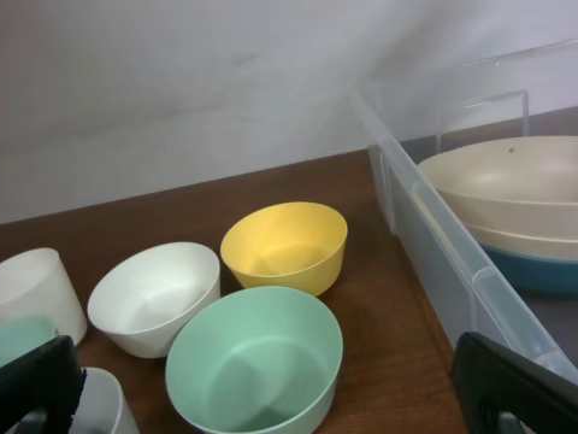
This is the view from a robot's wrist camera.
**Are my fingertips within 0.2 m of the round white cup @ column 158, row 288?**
No.

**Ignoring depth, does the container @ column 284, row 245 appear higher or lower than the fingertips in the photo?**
Higher.

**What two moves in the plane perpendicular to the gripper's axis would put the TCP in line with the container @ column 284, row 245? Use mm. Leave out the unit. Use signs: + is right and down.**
+15, +142

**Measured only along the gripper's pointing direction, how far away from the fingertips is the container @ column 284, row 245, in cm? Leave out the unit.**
29.9

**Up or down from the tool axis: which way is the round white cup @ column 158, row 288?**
down

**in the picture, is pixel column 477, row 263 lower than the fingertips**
No.

